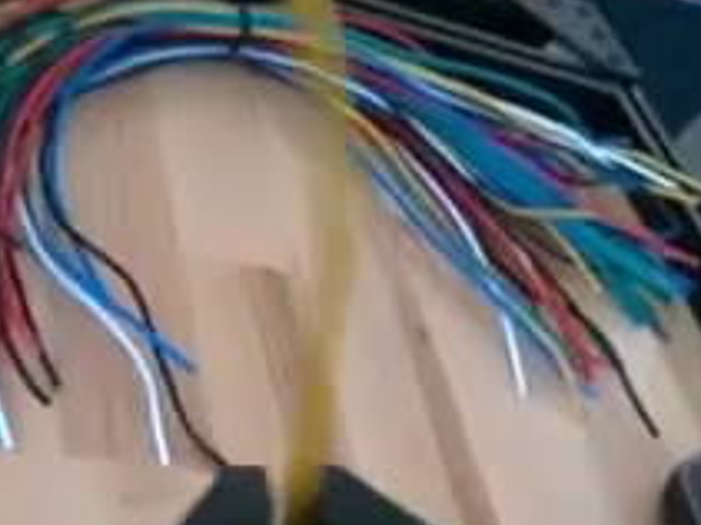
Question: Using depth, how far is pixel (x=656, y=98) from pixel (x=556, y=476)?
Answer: About 1.971 metres

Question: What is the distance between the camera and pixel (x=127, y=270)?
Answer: About 0.312 metres

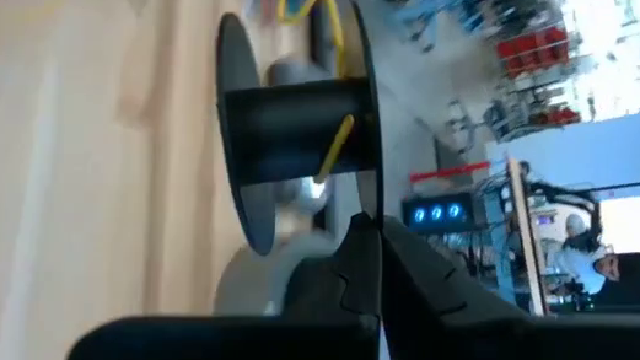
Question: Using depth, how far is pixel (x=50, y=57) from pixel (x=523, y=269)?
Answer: About 3.039 metres

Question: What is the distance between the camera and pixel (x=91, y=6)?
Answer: About 0.264 metres

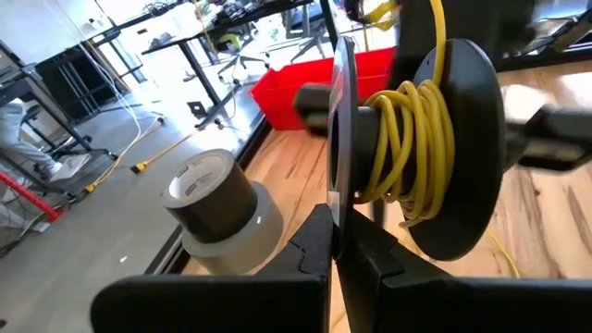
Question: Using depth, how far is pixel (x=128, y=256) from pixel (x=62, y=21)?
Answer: About 3.086 metres

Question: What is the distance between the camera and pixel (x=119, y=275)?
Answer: About 1.701 metres

